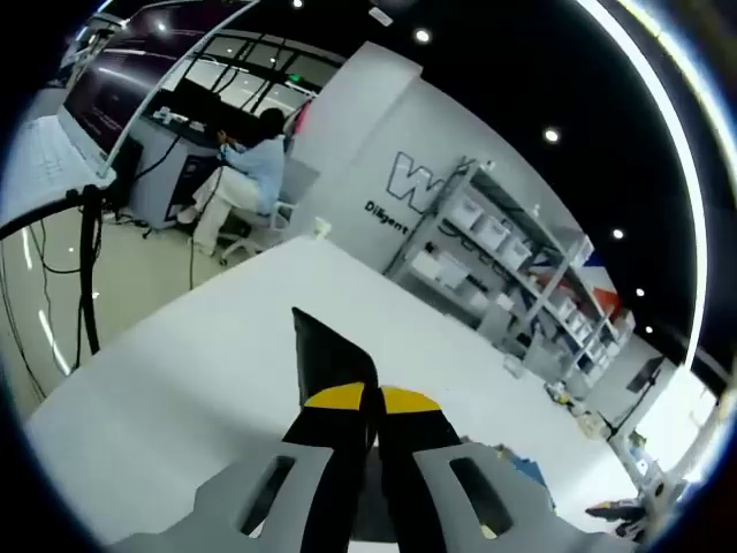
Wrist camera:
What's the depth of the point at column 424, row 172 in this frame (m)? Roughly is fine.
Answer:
Maybe 2.45 m.
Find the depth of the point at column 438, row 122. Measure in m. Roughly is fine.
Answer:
Looks like 2.28 m.
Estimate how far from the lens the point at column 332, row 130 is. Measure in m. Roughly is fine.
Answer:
The depth is 2.08 m.
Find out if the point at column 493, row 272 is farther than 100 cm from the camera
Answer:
yes
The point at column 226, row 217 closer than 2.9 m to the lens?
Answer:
yes
